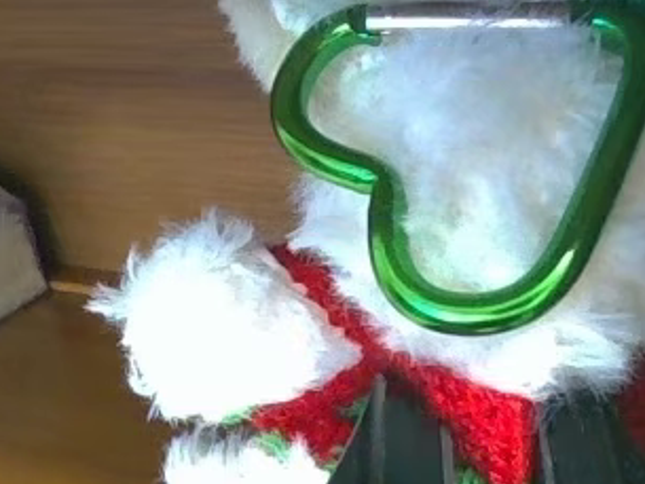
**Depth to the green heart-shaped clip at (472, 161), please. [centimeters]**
8.5 cm

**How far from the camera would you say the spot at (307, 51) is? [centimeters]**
9.8 cm

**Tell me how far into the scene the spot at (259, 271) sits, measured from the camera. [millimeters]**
102 mm

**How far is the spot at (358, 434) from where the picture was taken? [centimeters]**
8.7 cm

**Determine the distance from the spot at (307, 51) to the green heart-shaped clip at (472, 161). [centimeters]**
2.5 cm

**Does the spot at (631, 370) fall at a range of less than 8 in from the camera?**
yep

